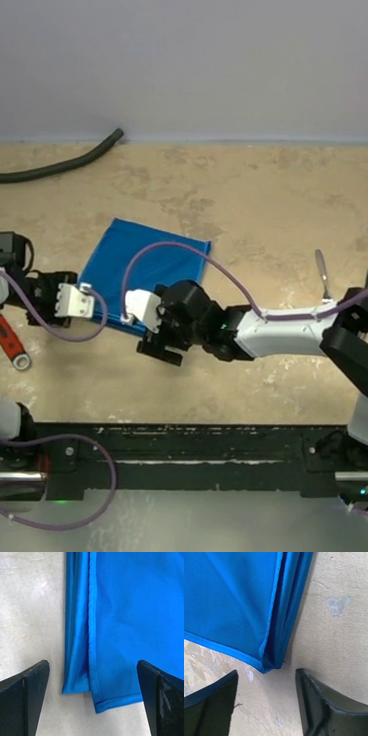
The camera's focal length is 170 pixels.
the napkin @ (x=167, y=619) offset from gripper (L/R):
3.1 in to the right.
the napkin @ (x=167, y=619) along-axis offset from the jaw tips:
2.0 in.
